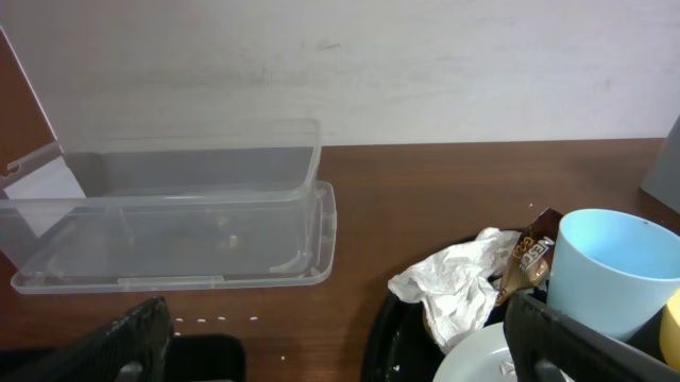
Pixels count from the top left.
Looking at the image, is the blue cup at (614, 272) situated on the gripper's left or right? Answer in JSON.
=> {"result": "right"}
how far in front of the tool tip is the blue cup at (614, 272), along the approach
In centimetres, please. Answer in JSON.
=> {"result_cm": 10}
